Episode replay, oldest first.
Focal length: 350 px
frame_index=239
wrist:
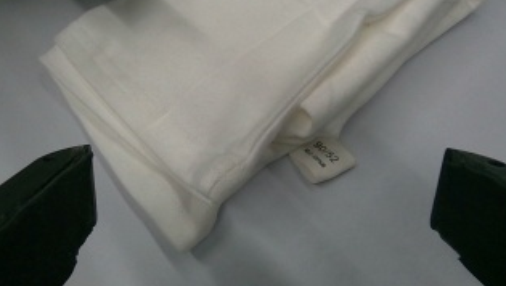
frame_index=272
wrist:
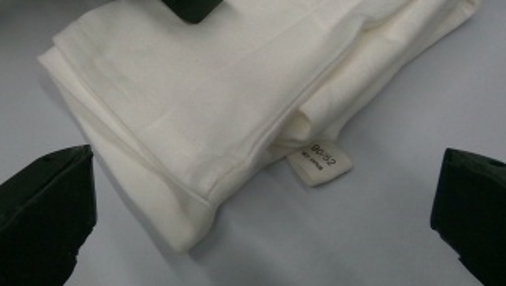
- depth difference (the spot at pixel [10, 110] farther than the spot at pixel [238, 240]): 0.038 m
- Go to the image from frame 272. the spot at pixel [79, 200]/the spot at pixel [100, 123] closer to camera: the spot at pixel [79, 200]
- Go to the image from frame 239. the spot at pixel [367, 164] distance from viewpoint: 0.156 m
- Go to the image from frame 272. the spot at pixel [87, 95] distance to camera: 0.161 m
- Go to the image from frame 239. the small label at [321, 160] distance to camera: 0.152 m
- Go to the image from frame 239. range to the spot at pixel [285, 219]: 0.146 m
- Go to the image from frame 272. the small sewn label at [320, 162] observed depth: 0.154 m
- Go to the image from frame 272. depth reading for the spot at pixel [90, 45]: 0.171 m
